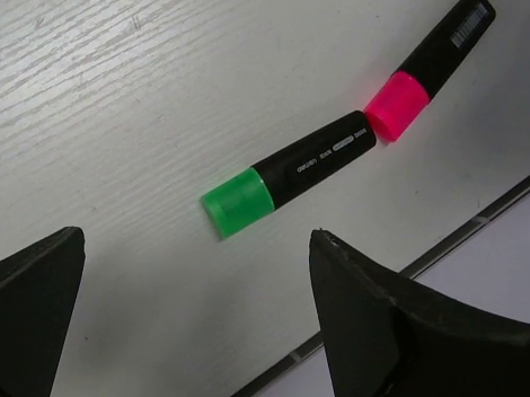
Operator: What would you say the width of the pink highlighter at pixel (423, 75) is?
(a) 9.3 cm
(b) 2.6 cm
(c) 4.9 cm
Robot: b
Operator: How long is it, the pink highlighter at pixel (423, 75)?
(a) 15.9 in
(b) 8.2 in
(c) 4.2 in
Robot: c
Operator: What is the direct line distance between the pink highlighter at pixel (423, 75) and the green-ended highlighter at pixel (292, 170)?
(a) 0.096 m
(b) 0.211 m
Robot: a
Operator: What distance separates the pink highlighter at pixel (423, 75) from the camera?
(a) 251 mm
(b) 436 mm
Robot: a
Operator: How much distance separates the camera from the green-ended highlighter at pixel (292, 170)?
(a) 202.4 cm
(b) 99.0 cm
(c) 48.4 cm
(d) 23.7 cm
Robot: d
